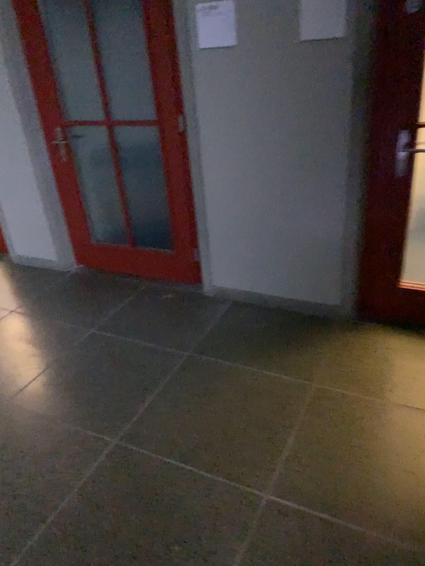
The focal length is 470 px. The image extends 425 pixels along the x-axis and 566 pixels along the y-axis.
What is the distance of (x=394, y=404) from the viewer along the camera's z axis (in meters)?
2.17

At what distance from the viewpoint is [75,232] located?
3.61 meters

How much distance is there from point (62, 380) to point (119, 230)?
1709 millimetres

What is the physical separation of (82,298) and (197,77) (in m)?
1.67

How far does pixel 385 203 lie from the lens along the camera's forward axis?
2.48m

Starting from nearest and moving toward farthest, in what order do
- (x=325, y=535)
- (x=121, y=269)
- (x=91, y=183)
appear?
(x=325, y=535) < (x=121, y=269) < (x=91, y=183)

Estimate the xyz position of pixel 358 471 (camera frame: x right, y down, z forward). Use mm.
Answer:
(583, 771, 1871)

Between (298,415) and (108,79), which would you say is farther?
(108,79)

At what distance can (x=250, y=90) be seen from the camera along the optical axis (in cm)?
247

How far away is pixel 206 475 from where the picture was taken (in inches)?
75.6

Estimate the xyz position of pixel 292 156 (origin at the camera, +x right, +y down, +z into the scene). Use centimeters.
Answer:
(43, -65, 254)

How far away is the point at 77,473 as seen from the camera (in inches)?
78.3

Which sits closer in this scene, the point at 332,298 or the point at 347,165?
the point at 347,165

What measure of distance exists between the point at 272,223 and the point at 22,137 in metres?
1.91

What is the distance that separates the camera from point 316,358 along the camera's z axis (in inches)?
99.4

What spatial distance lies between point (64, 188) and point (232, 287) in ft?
4.81

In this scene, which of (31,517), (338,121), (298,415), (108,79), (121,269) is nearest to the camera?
(31,517)

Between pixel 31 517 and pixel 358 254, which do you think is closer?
pixel 31 517

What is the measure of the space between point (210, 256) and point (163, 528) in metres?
1.72

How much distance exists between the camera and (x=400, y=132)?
2.28 metres

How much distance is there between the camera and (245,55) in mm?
2396

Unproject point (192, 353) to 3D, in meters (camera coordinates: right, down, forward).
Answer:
(-0.11, 0.43, 2.65)

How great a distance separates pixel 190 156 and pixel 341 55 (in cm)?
100
